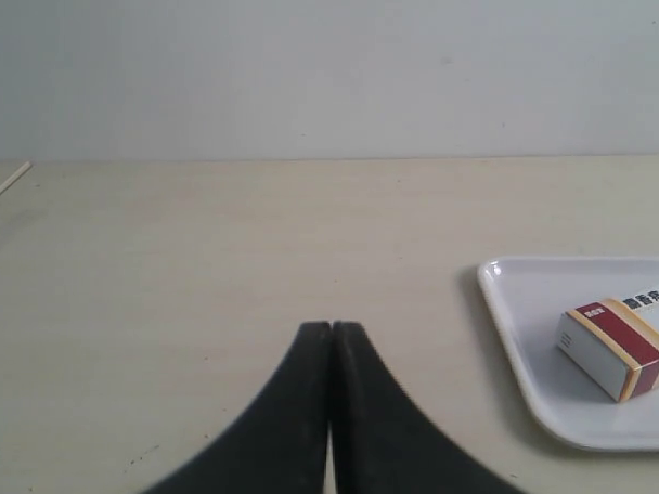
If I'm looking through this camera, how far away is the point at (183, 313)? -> about 434 mm
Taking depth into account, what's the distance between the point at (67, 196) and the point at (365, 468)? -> about 626 mm
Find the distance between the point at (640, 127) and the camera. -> about 640 mm
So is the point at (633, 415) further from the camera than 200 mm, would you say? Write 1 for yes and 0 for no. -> 1
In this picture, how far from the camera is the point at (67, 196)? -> about 608 mm
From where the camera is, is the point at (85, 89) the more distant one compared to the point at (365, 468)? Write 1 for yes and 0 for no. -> 1
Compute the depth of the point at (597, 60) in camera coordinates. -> about 586 mm
